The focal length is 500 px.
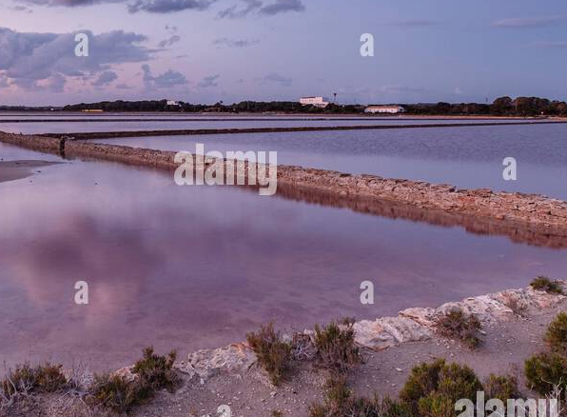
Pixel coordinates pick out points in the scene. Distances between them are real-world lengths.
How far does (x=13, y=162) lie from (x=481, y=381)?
119 feet

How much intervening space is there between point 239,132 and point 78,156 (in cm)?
3045

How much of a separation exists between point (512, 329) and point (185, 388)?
16.5 feet

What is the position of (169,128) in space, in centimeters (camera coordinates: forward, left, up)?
(7707, 1822, 1253)

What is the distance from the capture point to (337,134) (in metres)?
65.5

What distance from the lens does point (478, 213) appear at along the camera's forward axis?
1941 centimetres

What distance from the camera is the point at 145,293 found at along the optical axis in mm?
10159

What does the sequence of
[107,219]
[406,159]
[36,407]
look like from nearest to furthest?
[36,407]
[107,219]
[406,159]

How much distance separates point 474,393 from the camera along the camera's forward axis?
18.5ft

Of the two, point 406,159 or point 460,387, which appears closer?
point 460,387

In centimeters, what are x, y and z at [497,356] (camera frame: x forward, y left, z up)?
(712, -280, -199)

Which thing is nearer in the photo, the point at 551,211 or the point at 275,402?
the point at 275,402

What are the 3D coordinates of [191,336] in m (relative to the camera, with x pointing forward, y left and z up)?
(8.23, 1.58, -2.14)

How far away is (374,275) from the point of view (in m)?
12.1

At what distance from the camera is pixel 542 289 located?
9951mm

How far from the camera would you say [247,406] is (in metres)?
5.75

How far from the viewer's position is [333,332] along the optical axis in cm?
681

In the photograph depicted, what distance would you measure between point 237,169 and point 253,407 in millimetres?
24815

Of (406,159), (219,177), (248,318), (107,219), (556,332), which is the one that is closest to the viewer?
(556,332)

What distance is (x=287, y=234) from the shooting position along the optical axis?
15870 mm

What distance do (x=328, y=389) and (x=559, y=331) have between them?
11.5 feet

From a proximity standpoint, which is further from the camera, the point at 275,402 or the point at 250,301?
the point at 250,301

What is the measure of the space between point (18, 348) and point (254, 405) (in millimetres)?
4066
